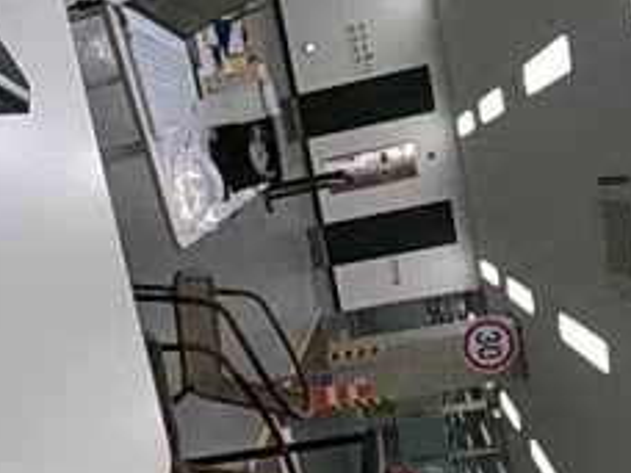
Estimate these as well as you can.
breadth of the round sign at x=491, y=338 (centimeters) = 45.5
